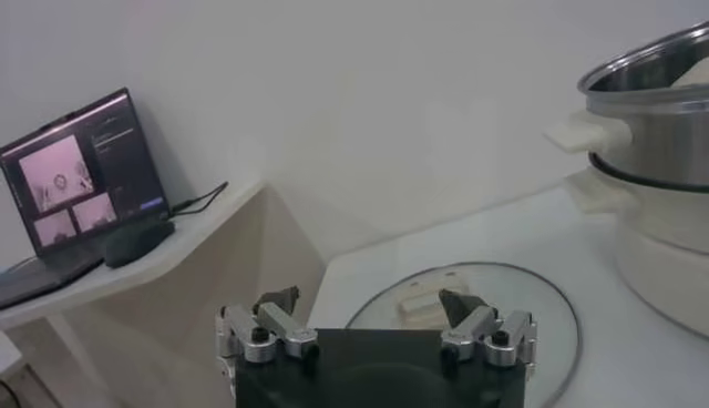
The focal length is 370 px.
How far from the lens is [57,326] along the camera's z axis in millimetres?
893

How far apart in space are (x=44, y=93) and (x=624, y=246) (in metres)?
0.982

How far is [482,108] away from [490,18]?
0.452 feet

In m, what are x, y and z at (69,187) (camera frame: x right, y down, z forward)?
(-0.568, -0.035, 0.713)

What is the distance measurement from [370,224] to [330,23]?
14.44 inches

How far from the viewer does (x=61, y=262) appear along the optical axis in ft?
1.962

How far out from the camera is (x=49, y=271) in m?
0.565

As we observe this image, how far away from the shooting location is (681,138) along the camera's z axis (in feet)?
0.811

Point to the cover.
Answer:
(533, 305)

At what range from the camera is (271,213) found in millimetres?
742

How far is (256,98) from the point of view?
665 millimetres

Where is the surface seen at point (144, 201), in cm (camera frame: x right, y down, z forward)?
(-40.2, -0.8, 68.8)

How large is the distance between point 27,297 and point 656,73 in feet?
2.634

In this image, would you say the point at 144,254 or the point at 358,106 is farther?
the point at 358,106

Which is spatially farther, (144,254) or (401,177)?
(401,177)

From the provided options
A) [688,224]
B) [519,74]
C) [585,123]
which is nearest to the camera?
[688,224]

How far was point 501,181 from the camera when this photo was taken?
65.9 centimetres

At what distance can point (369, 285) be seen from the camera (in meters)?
0.593
